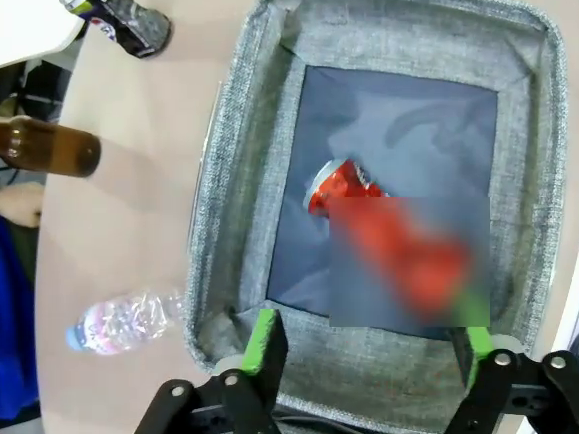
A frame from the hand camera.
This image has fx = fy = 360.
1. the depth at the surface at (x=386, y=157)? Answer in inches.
Somewhere near 10.7 in.
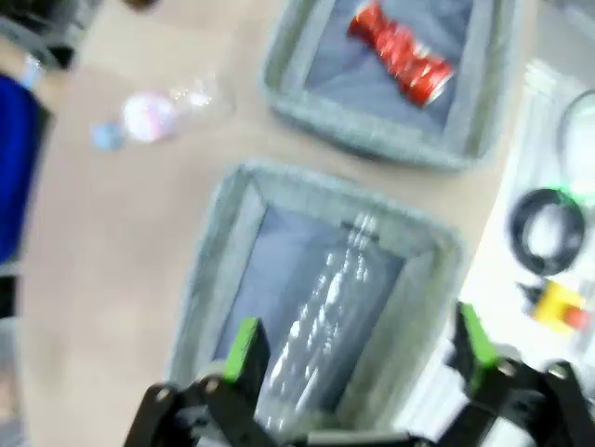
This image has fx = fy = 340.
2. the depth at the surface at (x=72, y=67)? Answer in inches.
Somewhere near 15.0 in.
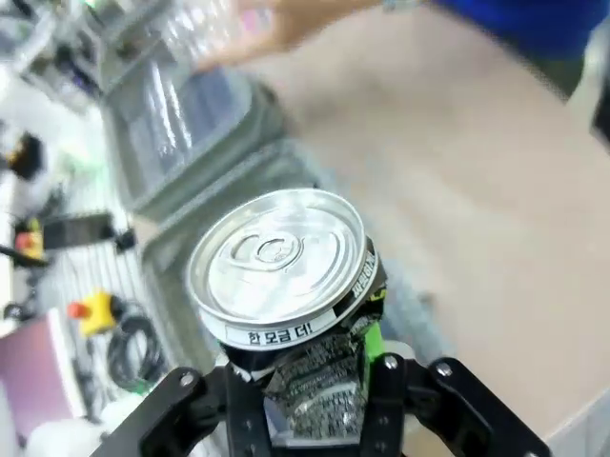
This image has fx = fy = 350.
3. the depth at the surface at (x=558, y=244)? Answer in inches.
Somewhere near 11.4 in.
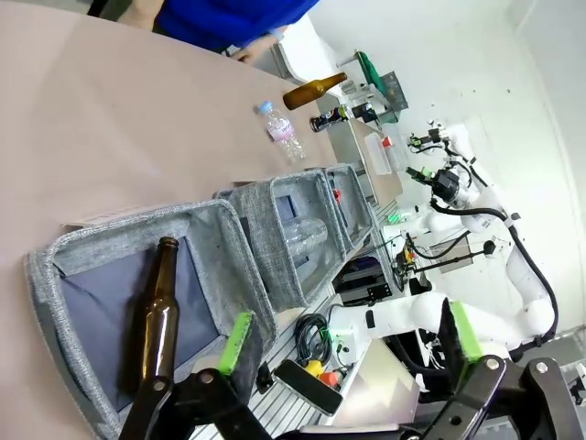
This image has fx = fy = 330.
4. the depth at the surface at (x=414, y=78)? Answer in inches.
Somewhere near 125.9 in.
